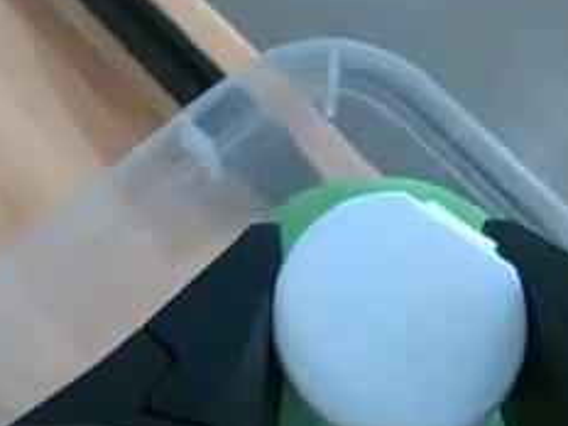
To pick up the white cap near column 402, row 324, how wide is it across in inches? No need to be exact.
Answer:
1 inch
Give the depth of the white cap near column 402, row 324 relative to the camera.
[A] 6 inches
[B] 3 inches
Answer:
B
